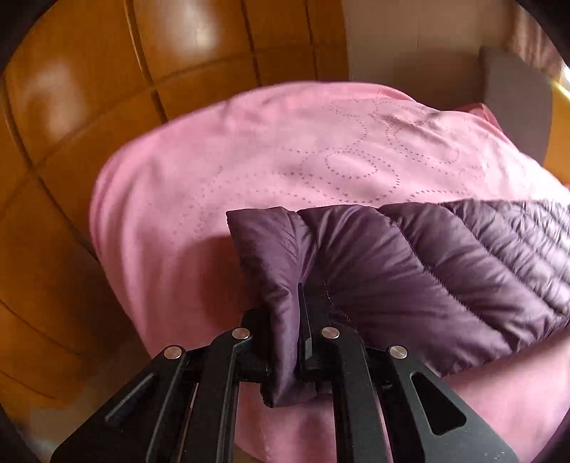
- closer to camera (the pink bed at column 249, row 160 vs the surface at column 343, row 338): The surface at column 343, row 338.
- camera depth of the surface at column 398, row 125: 11.3 inches.
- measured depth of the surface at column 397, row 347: 2.6 inches.
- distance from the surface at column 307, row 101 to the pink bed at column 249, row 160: 8.6 inches.
